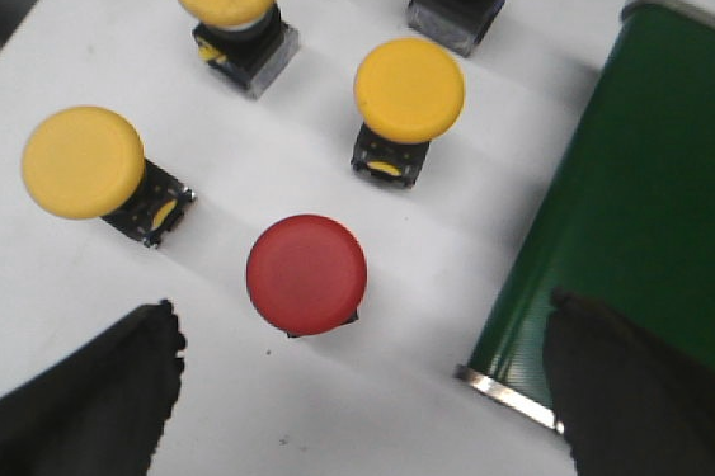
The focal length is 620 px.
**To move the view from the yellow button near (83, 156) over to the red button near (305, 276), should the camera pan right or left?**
Right.

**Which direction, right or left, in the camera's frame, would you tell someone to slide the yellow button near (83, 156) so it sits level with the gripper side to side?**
Right.

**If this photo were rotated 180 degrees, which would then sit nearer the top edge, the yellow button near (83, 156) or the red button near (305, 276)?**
The red button.

